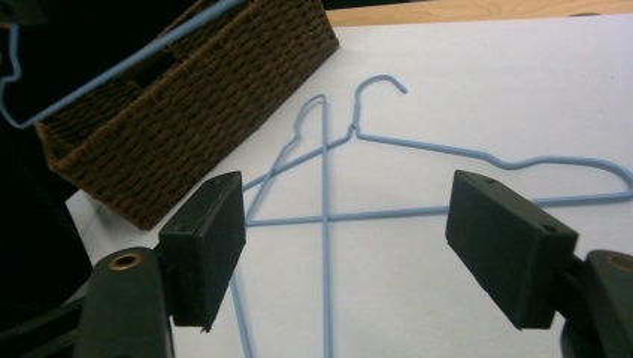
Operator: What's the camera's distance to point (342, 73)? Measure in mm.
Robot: roughly 431 mm
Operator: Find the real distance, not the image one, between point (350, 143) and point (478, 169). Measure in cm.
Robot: roughly 12.7 cm
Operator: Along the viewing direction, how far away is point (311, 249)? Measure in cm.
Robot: roughly 27.4 cm
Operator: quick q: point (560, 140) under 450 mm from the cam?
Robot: yes
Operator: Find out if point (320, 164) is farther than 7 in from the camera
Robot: yes
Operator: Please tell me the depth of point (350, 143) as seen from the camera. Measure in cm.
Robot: roughly 33.8 cm
